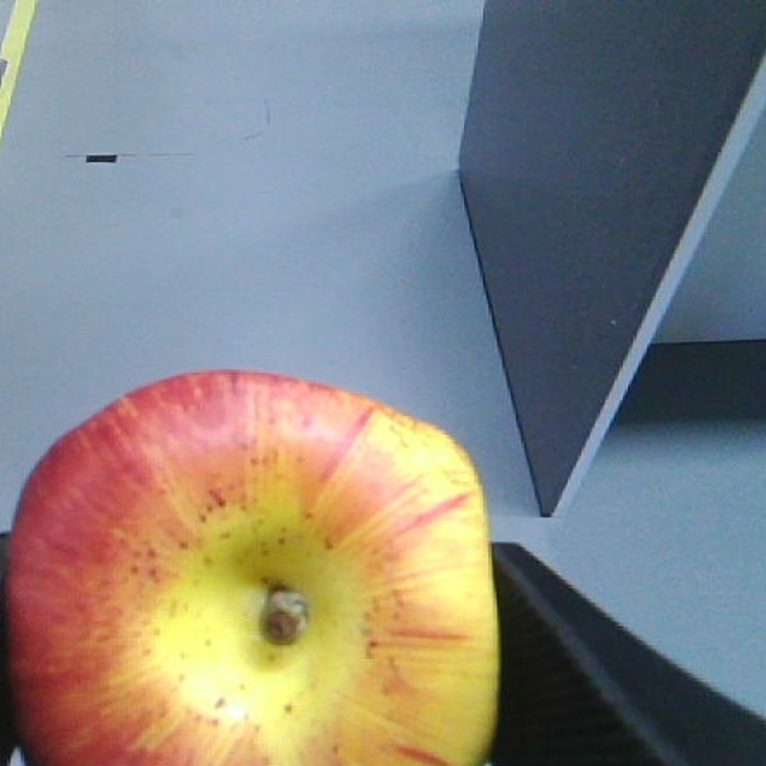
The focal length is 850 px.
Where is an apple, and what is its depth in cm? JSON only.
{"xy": [261, 642], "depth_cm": 13.1}
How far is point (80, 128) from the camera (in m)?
1.827
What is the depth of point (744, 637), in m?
1.097
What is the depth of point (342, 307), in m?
1.055
